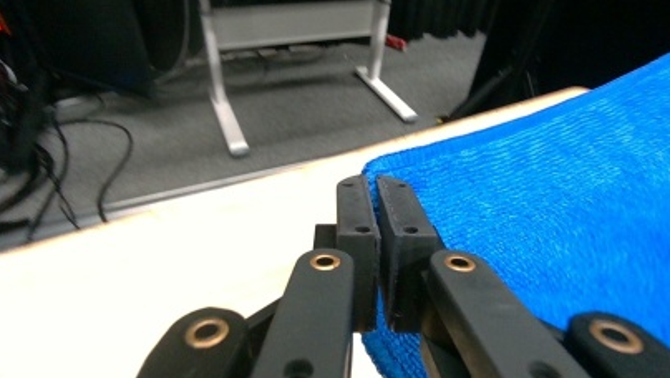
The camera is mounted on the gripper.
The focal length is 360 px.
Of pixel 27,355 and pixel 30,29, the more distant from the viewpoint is pixel 30,29.
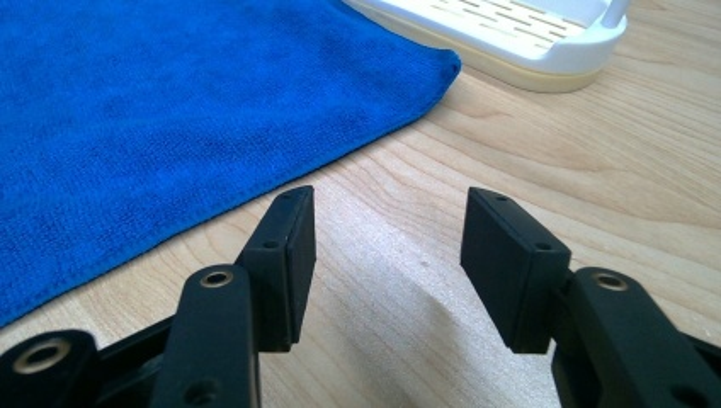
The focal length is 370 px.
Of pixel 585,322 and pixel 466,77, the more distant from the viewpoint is pixel 466,77.
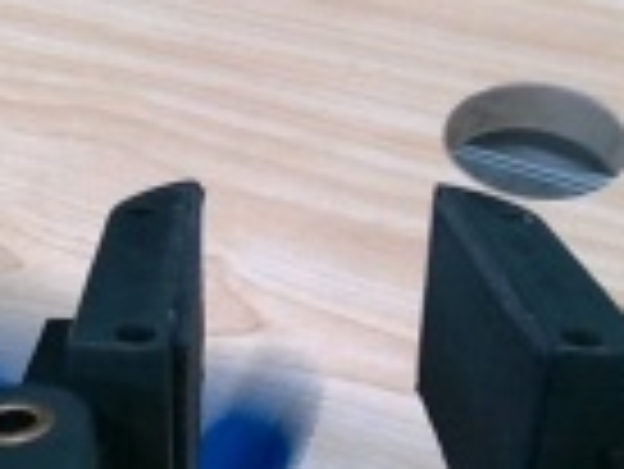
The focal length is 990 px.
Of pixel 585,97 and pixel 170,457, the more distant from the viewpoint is pixel 585,97.
